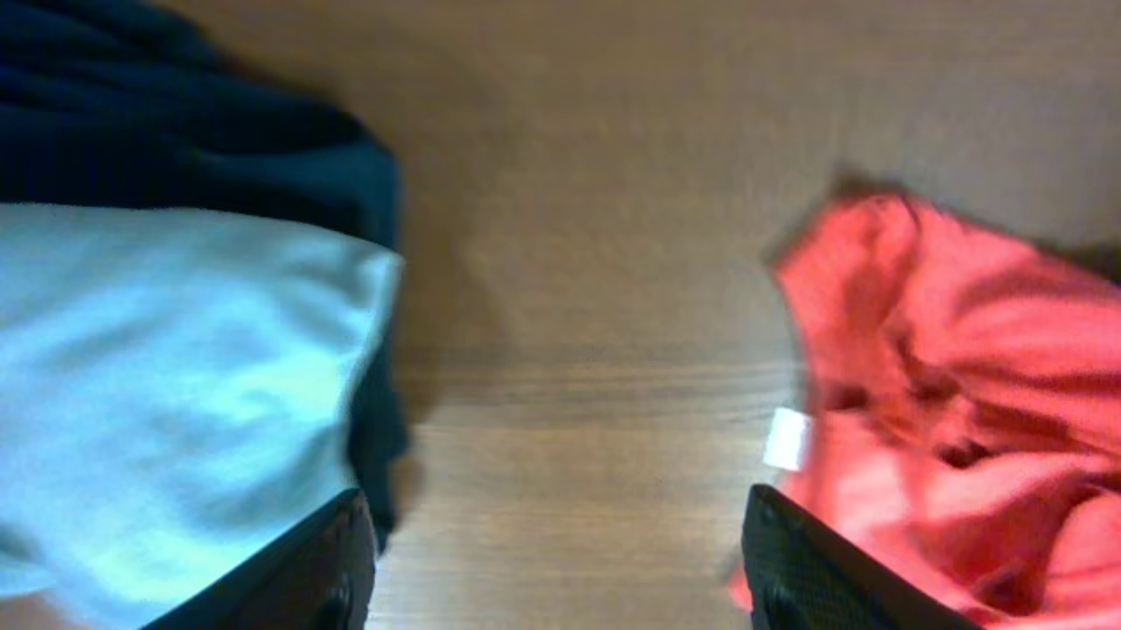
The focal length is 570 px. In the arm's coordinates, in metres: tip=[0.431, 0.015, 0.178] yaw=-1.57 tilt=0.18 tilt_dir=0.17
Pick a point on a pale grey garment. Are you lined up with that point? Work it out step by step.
Pale grey garment: pixel (193, 317)
Where the gripper would land: (574, 277)
Offset right in the image ≈ -0.127 m
Offset up in the image ≈ 0.004 m
Image right, in the arm's axes = (cos(yaw), sin(yaw)) = (cos(-1.57), sin(-1.57)) = (0.001, -1.000)
Image up, in the arm's axes = (-sin(yaw), cos(yaw)) = (1.000, 0.001)
Move = offset right × image right + offset up × image up = -0.127 × (0.001, -1.000) + 0.004 × (1.000, 0.001) = (0.004, 0.127) m
Target = tip + move = (0.431, 0.015) + (0.004, 0.127) = (0.435, 0.142) m
Length of the move = √(0.004² + 0.127²) = 0.127 m
Lined up (within 0.02 m)? 0.127 ≥ 0.02, so no
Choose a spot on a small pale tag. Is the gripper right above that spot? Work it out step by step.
Small pale tag: pixel (789, 440)
Where the gripper would land: (574, 277)
Offset right in the image ≈ 0.116 m
Offset up in the image ≈ -0.087 m
Image right, in the arm's axes = (cos(yaw), sin(yaw)) = (cos(-1.57), sin(-1.57)) = (0.001, -1.000)
Image up, in the arm's axes = (-sin(yaw), cos(yaw)) = (1.000, 0.001)
Move = offset right × image right + offset up × image up = 0.116 × (0.001, -1.000) + (-0.087) × (1.000, 0.001) = (-0.087, -0.116) m
Target = tip + move = (0.431, 0.015) + (-0.087, -0.116) = (0.344, -0.101) m
Length of the move = √((-0.087)² + (-0.116)²) = 0.145 m
Lined up (within 0.02 m)? 0.145 ≥ 0.02, so no
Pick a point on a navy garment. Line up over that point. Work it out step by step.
Navy garment: pixel (137, 130)
Where the gripper would land: (574, 277)
Offset right in the image ≈ -0.182 m
Offset up in the image ≈ 0.067 m
Image right, in the arm's axes = (cos(yaw), sin(yaw)) = (cos(-1.57), sin(-1.57)) = (0.001, -1.000)
Image up, in the arm's axes = (-sin(yaw), cos(yaw)) = (1.000, 0.001)
Move = offset right × image right + offset up × image up = -0.182 × (0.001, -1.000) + 0.067 × (1.000, 0.001) = (0.067, 0.182) m
Target = tip + move = (0.431, 0.015) + (0.067, 0.182) = (0.498, 0.197) m
Length of the move = √(0.067² + 0.182²) = 0.194 m
Already lined up (within 0.02 m)? 0.194 ≥ 0.02, so no
